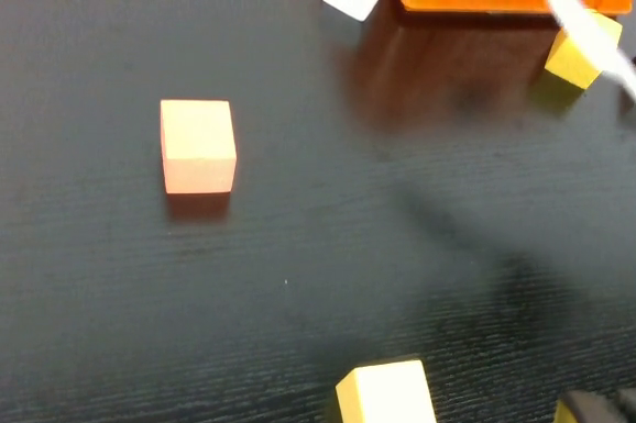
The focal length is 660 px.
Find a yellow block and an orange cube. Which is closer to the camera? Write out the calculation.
Yellow block: pixel (385, 401), depth ≈ 31.7 cm
Orange cube: pixel (199, 154), depth ≈ 35.1 cm
Depths: 31.7 < 35.1
Closer to the camera: yellow block
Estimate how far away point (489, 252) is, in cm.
41.5
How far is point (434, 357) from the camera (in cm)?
37.4
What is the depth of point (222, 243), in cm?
37.5
